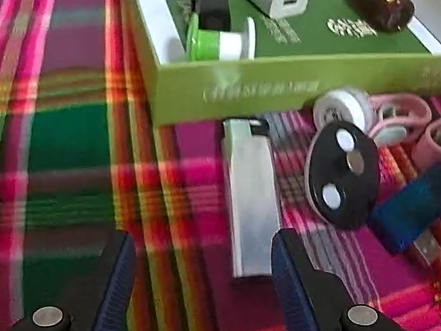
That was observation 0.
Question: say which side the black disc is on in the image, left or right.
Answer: right

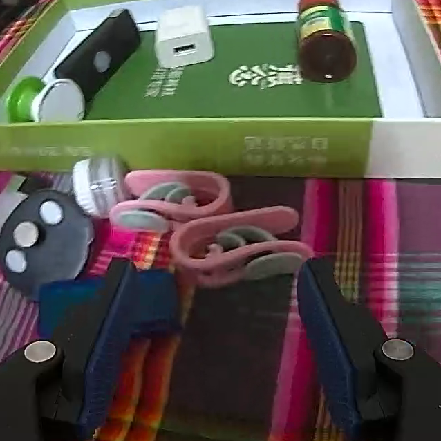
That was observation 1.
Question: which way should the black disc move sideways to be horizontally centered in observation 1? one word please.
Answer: right

